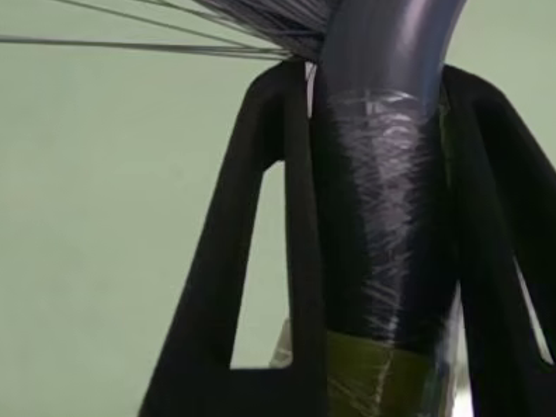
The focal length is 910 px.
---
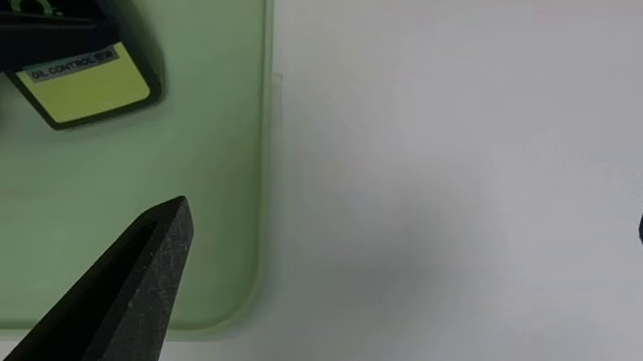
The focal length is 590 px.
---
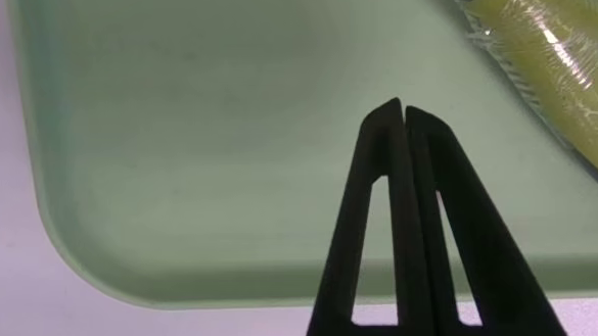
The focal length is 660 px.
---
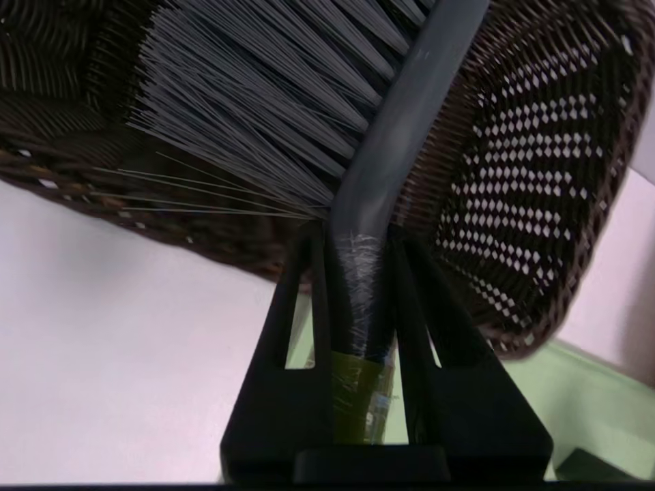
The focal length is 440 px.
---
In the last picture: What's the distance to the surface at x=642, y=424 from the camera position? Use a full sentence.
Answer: From where the picture was taken, the surface at x=642, y=424 is about 15.6 in away.
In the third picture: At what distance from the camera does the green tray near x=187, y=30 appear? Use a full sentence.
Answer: The green tray near x=187, y=30 appears at a camera distance of 7.1 in.
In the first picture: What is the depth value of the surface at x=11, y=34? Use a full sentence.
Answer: The camera is separated from the surface at x=11, y=34 by 12.0 in.
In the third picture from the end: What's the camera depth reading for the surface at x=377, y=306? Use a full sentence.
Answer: The z-distance from the camera to the surface at x=377, y=306 is 11.1 in.
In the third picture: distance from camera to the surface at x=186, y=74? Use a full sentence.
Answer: From the look of it, the surface at x=186, y=74 is 7.3 in from the camera.
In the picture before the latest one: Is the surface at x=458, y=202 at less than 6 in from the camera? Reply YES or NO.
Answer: YES
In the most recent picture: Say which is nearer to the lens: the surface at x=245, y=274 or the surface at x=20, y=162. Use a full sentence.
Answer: Looking at the surface at x=245, y=274 and the surface at x=20, y=162, the camera sits closer to the surface at x=20, y=162.
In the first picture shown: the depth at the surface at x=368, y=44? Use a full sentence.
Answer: In camera coordinates, the surface at x=368, y=44 has a depth of 4.0 in.
